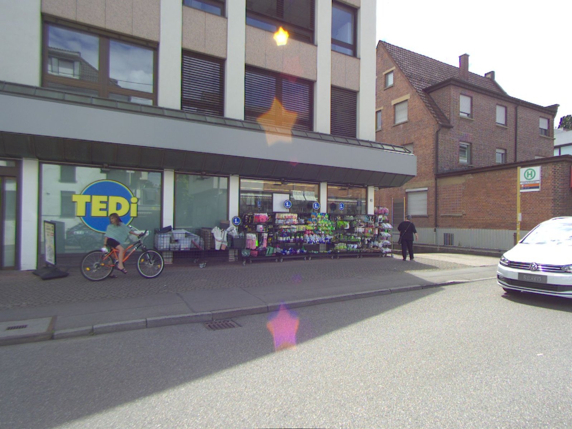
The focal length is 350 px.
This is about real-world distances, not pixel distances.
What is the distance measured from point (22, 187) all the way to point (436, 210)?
65.7 ft

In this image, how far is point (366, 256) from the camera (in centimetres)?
1222

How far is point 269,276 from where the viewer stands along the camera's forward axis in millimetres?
8465

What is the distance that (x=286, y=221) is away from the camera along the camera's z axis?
11297mm

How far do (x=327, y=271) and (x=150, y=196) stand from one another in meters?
5.16

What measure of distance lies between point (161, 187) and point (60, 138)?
2.56 meters

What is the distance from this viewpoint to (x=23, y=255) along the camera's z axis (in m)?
8.36

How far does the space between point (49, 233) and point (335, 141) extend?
8.11m

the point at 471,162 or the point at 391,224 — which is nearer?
the point at 391,224

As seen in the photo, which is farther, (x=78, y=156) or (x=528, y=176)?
(x=528, y=176)

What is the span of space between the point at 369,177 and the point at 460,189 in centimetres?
1029

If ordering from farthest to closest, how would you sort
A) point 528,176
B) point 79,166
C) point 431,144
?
point 431,144 → point 528,176 → point 79,166

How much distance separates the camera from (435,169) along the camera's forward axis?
21.4 metres

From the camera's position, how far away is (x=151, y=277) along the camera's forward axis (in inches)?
312

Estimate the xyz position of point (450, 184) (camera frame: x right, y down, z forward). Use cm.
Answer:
(965, -168, 2047)

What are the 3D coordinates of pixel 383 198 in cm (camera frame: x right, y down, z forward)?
(708, -110, 2533)

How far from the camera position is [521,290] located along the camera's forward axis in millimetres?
7422

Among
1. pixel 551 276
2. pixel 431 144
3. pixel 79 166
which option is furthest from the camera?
pixel 431 144

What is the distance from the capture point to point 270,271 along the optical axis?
917cm

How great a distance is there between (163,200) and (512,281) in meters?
8.71

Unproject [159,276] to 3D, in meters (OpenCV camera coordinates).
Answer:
(-2.89, 1.36, 8.10)

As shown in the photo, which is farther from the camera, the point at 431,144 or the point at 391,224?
the point at 431,144

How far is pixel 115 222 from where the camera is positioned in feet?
25.8
